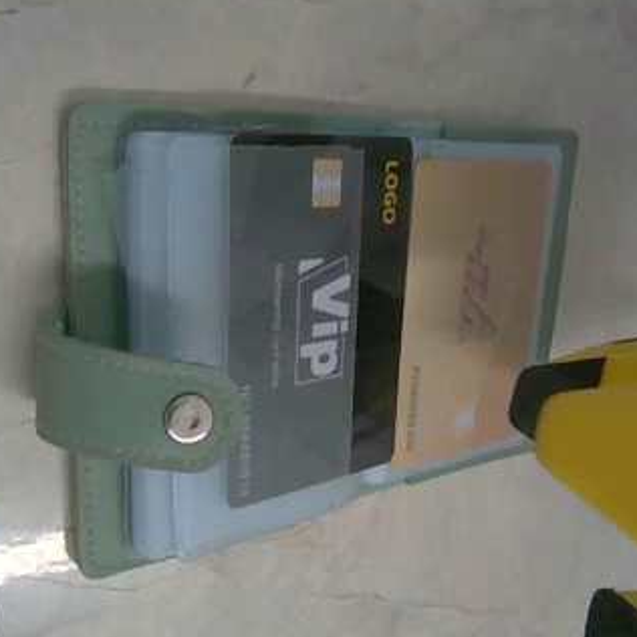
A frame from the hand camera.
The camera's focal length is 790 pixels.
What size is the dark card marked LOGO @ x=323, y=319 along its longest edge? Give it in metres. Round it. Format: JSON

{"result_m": 0.03}

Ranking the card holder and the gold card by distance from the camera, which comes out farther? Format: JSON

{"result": "gold card"}

